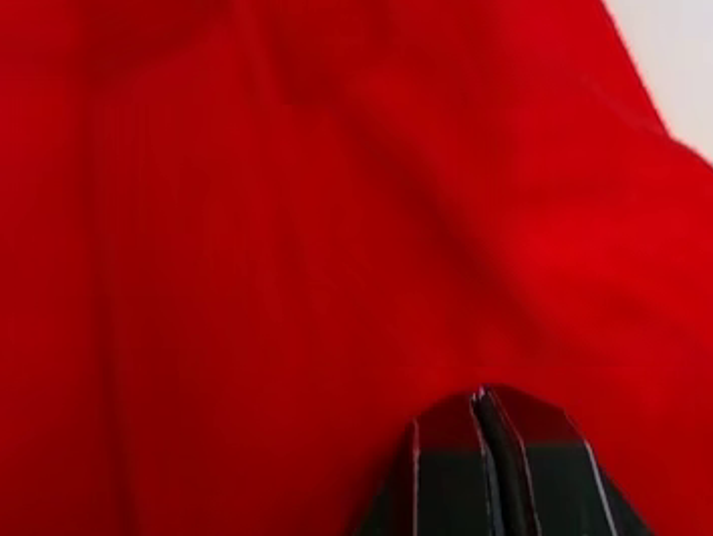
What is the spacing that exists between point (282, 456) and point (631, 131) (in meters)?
0.072

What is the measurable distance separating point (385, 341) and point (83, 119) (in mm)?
58

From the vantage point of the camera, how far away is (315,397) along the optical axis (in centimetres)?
9.5

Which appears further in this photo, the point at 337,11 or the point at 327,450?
the point at 337,11

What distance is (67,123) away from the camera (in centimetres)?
12.2

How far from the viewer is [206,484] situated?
3.44 inches

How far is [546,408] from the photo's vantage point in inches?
3.38

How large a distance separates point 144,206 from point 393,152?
0.035m

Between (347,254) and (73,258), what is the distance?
3.6 cm

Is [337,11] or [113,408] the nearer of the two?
[113,408]

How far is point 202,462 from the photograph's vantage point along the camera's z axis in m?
0.089

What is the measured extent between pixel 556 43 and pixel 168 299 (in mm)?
75

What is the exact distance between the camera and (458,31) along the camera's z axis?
5.06 inches

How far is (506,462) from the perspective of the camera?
0.072 meters

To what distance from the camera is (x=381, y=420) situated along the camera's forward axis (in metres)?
0.094

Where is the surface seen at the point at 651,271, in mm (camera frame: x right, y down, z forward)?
(41, 0, 107)

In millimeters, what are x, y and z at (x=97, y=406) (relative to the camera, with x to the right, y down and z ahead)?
(-30, 16, 95)

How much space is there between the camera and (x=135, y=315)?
10.1cm

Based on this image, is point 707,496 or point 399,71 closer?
point 707,496

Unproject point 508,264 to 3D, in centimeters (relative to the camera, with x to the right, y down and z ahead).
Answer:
(2.0, 0.0, 10.5)
